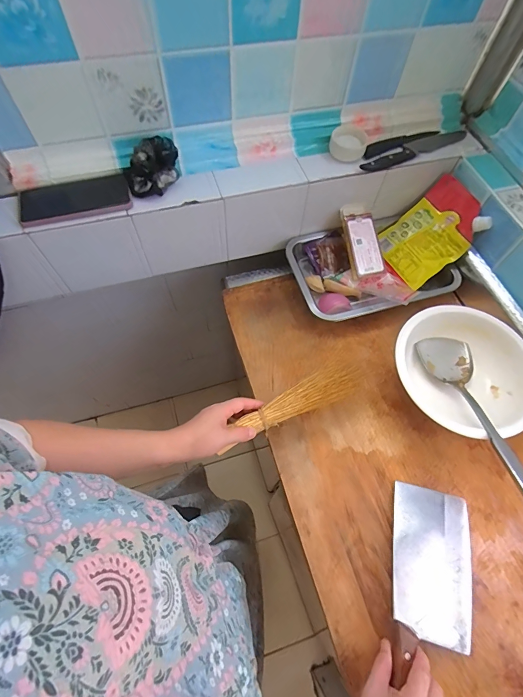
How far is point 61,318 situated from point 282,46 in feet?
2.241

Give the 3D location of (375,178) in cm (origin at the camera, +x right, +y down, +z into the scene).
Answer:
(20.2, -30.2, 61.6)

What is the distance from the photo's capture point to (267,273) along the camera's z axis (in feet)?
2.378

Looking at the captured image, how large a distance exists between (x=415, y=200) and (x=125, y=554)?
744 millimetres

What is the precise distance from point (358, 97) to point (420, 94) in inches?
5.05

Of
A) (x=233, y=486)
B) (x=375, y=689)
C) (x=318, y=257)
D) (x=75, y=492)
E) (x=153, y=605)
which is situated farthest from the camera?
(x=233, y=486)

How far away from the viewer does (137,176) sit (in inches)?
21.23

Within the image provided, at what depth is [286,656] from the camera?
1.029 m

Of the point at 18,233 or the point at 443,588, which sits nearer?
the point at 443,588

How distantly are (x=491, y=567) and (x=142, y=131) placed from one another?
82.1 centimetres

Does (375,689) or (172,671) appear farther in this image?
(375,689)

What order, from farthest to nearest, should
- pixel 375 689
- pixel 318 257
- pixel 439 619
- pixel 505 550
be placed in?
pixel 318 257 → pixel 505 550 → pixel 439 619 → pixel 375 689

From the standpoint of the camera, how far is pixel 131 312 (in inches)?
34.29

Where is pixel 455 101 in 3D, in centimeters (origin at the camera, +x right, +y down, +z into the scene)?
(36.2, -46.0, 64.8)

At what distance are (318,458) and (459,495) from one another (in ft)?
0.703

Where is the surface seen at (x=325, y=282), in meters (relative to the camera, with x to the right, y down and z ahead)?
(0.124, -0.127, 0.671)

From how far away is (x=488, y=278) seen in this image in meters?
0.620

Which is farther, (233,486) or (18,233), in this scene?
(233,486)

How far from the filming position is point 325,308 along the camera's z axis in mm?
630

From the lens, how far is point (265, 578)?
113.4 cm

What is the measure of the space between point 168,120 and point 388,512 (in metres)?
0.688

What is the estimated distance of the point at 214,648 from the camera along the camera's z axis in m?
0.307

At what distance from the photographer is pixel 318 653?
3.361 ft
